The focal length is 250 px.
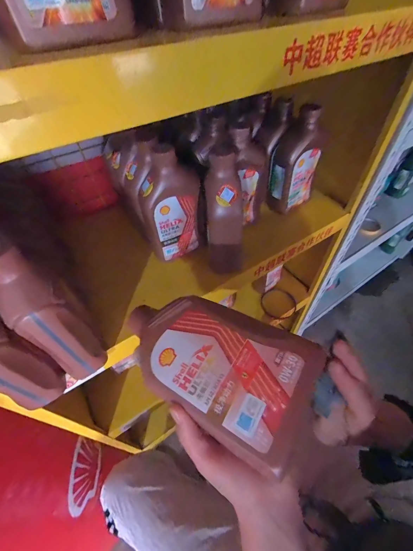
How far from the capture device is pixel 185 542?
43.3 centimetres

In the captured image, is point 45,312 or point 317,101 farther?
point 317,101

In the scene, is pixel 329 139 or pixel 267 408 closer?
pixel 267 408

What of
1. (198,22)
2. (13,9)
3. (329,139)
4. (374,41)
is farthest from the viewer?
(329,139)

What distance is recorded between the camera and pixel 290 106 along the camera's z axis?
50.7 centimetres

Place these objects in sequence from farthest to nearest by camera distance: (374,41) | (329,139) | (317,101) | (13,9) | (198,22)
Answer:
(329,139) > (317,101) > (374,41) > (198,22) > (13,9)

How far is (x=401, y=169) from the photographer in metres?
1.010

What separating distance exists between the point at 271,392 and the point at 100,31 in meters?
0.350

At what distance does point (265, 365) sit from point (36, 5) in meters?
0.342

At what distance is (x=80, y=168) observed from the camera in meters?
0.537

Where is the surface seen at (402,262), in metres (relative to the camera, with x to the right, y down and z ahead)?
(1.243, -0.081, 1.565)

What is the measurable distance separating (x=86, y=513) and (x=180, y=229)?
3.875 ft

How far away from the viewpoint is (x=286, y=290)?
911 millimetres

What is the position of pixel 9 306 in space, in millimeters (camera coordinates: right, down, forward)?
(-206, 33, 259)

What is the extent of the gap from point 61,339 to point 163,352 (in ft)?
0.449

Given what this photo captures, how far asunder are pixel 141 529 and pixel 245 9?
813 mm

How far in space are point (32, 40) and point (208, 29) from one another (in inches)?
7.07

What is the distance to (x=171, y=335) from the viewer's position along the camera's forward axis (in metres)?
0.258

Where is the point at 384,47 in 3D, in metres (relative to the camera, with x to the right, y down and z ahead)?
(0.238, -0.305, 0.331)

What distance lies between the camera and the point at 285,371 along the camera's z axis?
206 millimetres

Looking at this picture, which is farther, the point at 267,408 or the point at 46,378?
the point at 46,378

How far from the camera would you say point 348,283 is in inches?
59.82

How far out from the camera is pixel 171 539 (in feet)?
1.449
